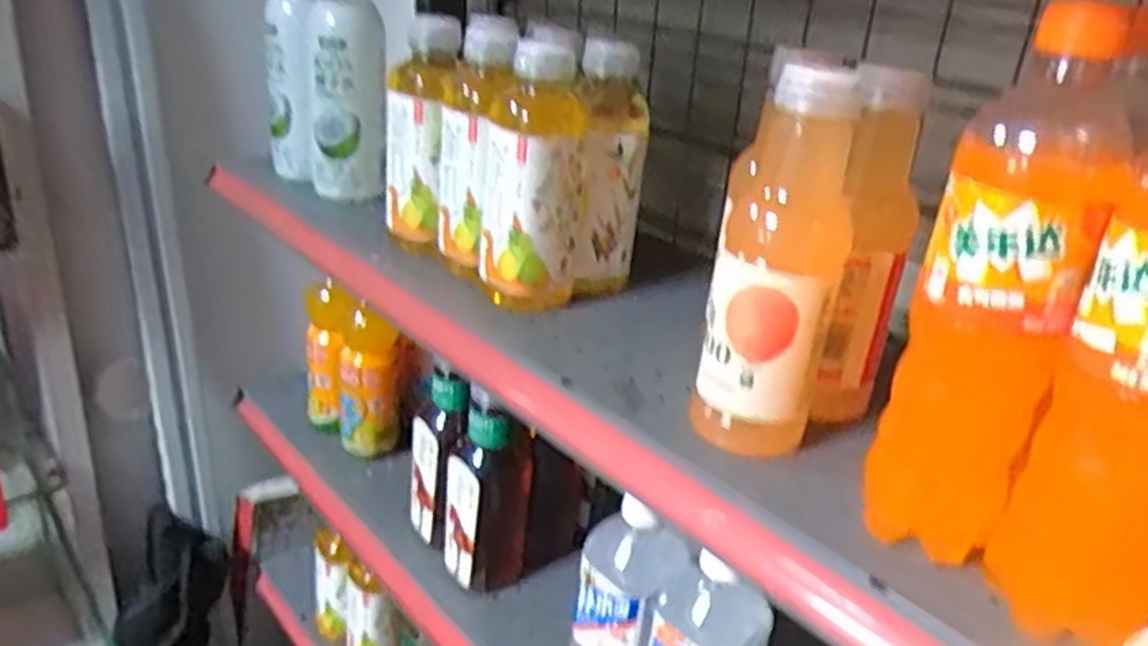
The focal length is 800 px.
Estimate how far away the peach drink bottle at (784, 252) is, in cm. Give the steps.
Opposite edges: (818, 51), (747, 455)
Physical span ≈ 21.6 cm
Span in the image = √((818 - 747)² + (455 - 51)²) = 410 px
Depth = focal length · physical span / span in the image = 800 · 21.6 / 410 = 42.1 cm
